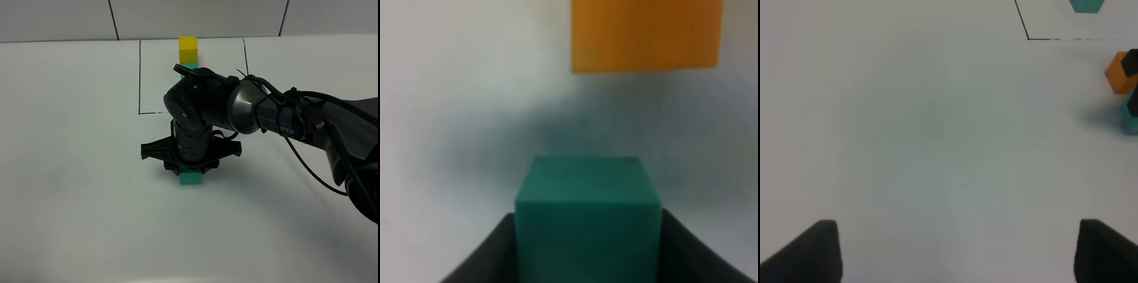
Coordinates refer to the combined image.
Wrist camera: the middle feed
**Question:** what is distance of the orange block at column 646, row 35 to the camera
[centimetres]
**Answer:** 9.7cm.

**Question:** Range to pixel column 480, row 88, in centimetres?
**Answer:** 16.1cm.

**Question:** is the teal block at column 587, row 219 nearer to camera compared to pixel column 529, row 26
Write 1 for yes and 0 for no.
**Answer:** 1

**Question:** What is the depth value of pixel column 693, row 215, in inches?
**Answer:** 6.7in.

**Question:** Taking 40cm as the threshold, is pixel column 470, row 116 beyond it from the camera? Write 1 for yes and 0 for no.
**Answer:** 0

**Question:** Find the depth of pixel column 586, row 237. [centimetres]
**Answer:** 10.6cm.

